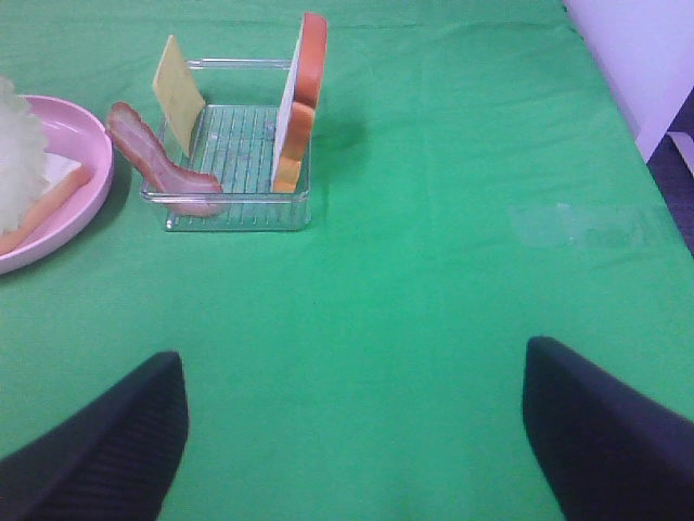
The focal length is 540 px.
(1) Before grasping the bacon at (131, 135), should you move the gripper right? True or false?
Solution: false
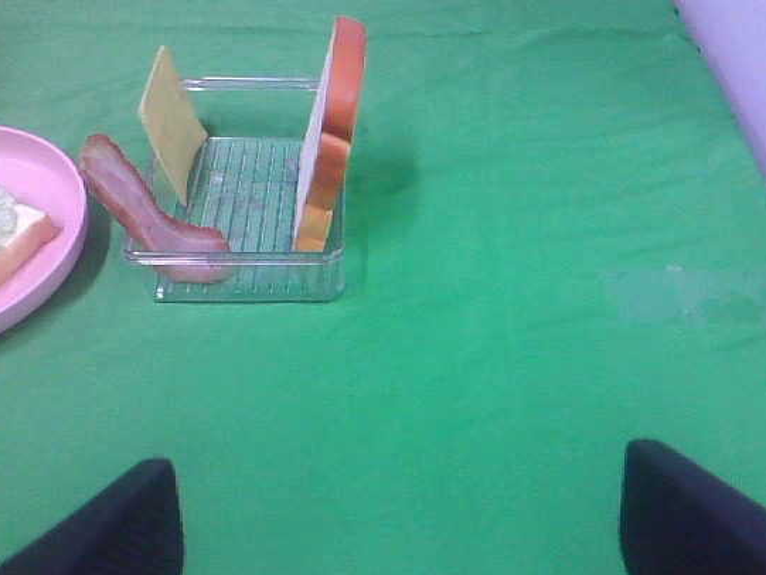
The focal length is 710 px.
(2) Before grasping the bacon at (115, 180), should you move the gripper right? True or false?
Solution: false
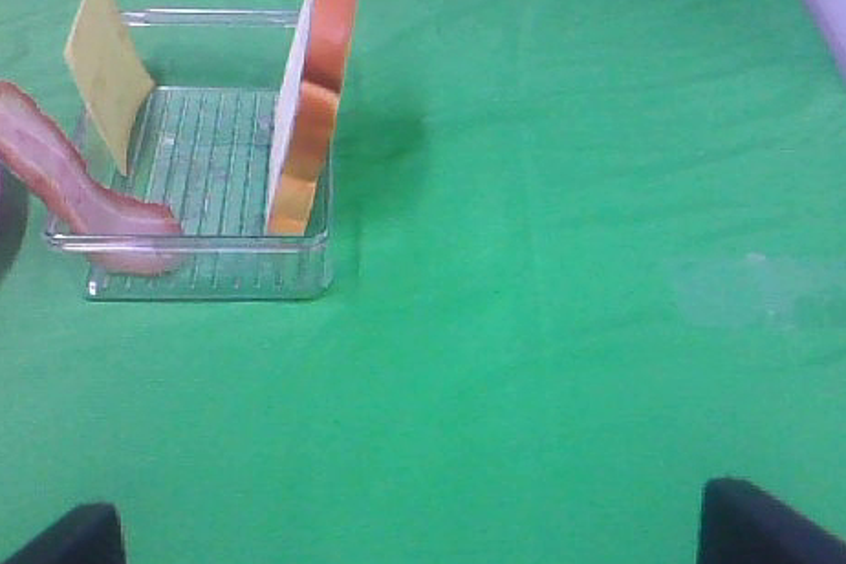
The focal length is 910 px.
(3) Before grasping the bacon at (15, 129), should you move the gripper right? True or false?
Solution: false
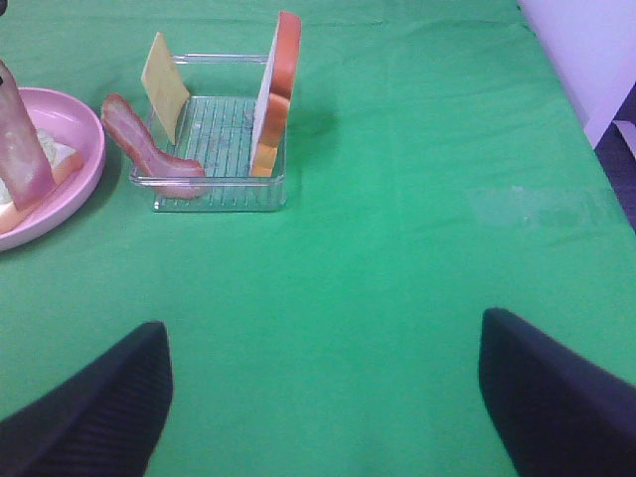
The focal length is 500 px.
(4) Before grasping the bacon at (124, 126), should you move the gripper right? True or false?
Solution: false
